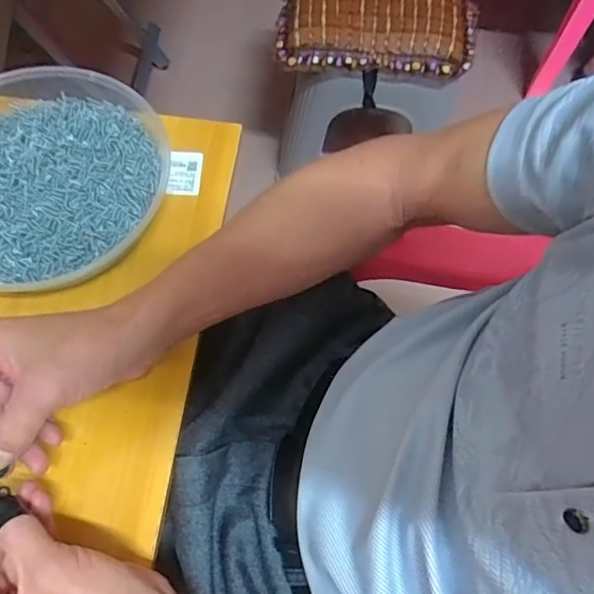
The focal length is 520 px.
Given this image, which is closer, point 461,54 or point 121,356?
point 121,356

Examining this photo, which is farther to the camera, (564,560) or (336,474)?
(336,474)

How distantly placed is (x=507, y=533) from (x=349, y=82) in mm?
771

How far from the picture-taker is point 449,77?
0.860 m

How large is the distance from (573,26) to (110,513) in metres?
1.304

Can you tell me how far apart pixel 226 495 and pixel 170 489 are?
52 millimetres

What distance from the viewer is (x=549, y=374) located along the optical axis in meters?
0.255

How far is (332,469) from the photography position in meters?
0.339

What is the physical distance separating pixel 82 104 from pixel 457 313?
38.3 centimetres

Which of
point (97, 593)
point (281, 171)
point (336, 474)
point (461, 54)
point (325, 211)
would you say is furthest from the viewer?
point (281, 171)

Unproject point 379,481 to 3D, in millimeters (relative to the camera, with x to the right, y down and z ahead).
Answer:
(51, 114, 321)

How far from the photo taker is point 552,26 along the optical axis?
5.260 ft

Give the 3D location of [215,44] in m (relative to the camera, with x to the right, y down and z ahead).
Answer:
(-0.196, -0.591, 1.231)

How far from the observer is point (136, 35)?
1.166 meters

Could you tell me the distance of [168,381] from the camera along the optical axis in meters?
0.383

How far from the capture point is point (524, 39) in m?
1.325

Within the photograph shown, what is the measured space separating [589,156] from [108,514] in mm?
364

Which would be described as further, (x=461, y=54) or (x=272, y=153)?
(x=272, y=153)

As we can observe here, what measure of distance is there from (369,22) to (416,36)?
0.076 meters

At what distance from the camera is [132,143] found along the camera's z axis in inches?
18.00

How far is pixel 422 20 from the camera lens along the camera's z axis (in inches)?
32.89

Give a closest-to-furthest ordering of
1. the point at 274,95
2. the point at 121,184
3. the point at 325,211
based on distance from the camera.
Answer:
the point at 325,211, the point at 121,184, the point at 274,95

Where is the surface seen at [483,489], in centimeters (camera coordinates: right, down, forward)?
(9.3, 9.7, 26.5)
